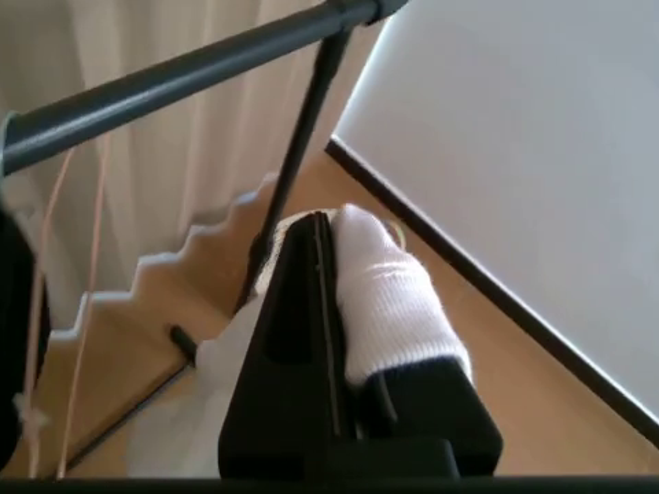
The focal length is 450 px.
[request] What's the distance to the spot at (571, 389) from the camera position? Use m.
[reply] 1.60
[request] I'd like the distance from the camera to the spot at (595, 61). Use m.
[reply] 1.08
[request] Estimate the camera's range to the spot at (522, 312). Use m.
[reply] 1.64
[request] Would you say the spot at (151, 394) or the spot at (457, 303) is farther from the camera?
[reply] spot at (457, 303)
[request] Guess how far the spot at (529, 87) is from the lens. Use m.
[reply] 1.21
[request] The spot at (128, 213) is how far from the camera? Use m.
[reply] 1.13
